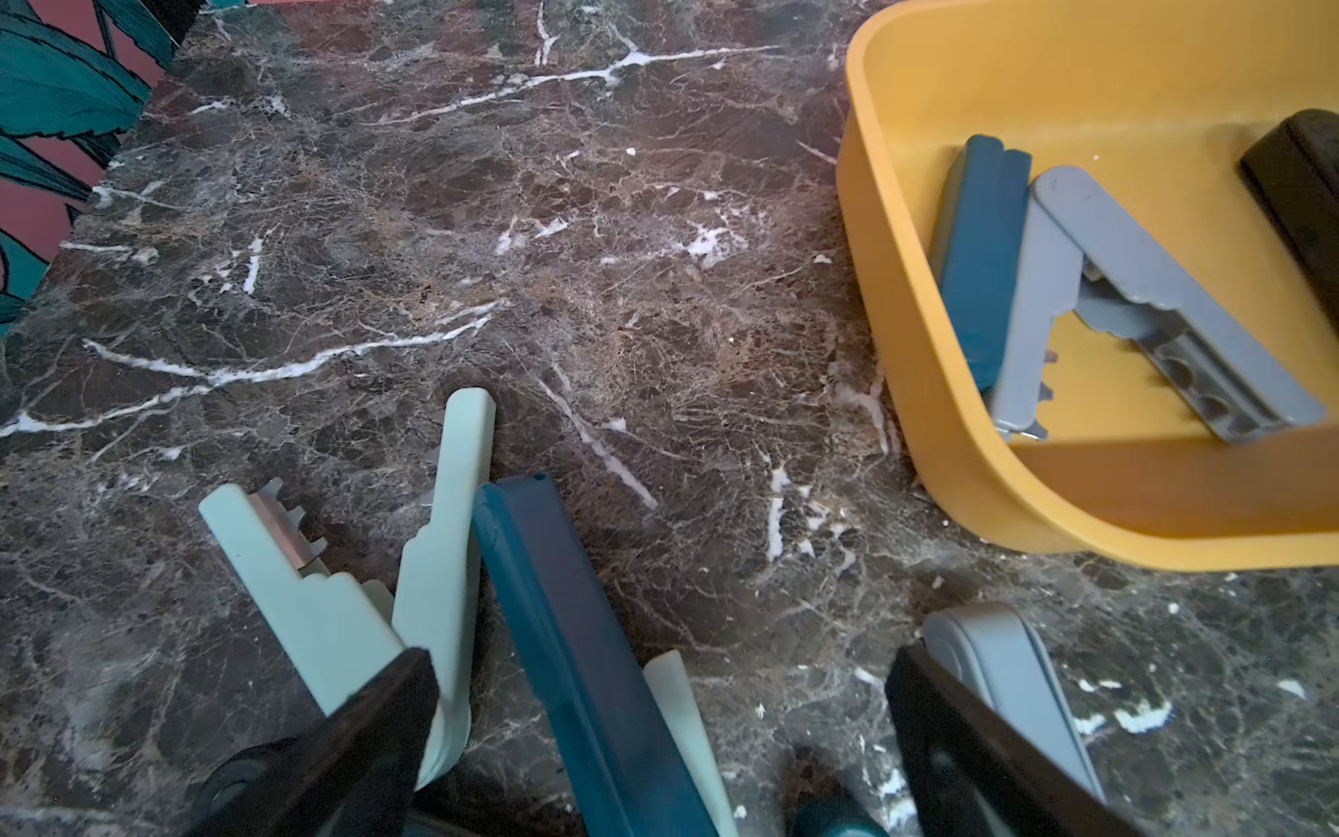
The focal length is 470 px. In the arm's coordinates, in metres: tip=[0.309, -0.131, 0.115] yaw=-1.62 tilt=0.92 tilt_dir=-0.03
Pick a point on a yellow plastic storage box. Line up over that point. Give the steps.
Yellow plastic storage box: at (1141, 91)
Spot straight below the gripper: (662, 661)
Gap right in the picture ≈ 0.267 m
Gap up in the picture ≈ 0.263 m
Picture right, in the arm's axes = (cos(yaw), sin(yaw)) = (cos(-1.62), sin(-1.62)) = (-0.049, -0.999)
Picture up, in the arm's axes = (-sin(yaw), cos(yaw)) = (0.999, -0.049)
Move = gap right × picture right + gap up × picture up = 0.267 × (-0.049, -0.999) + 0.263 × (0.999, -0.049) = (0.250, -0.280) m
Goal = tip + move = (0.309, -0.131) + (0.250, -0.280) = (0.559, -0.411) m
Distance to move = √(0.250² + (-0.280)²) = 0.375 m
Lined up to begin with (within 0.02 m)? 0.375 ≥ 0.02, so no
